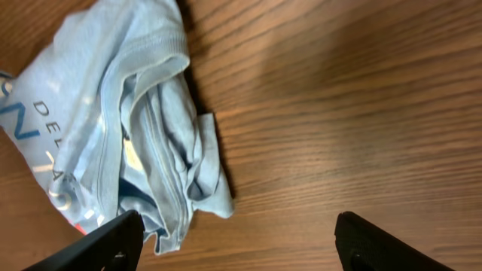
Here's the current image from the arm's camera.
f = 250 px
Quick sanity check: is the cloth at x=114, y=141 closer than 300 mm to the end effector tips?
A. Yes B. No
A.
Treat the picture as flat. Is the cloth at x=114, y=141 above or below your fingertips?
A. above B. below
A.
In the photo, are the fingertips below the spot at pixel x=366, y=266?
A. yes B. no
B.
